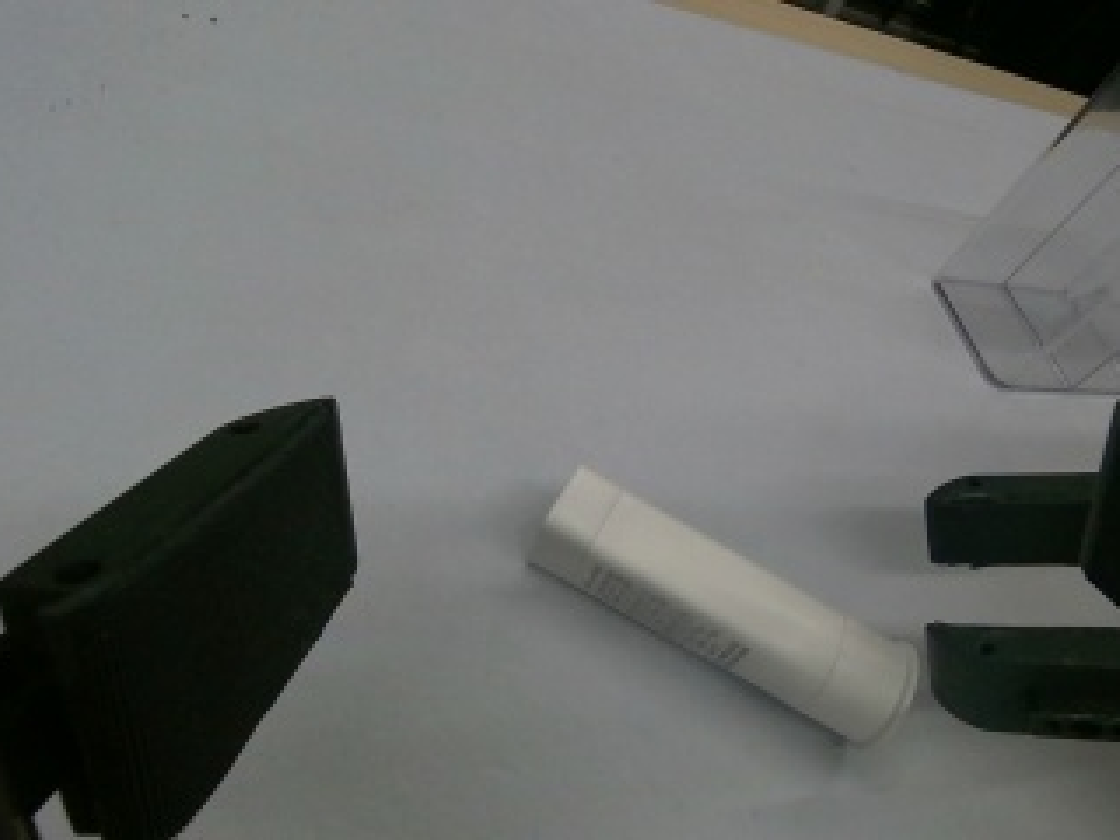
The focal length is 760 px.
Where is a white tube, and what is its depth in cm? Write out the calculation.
Location: (628, 554)
Opposite edges: (551, 515), (906, 705)
Size in the image = sqrt((906 - 551)**2 + (705 - 515)**2) = 403 px
True size ~ 8.8 cm
Depth = focal length * true size / size in the image = 760 * 8.8 / 403 = 16.6 cm
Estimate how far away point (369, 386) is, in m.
0.189
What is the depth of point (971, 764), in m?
0.191
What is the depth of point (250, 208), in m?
0.207
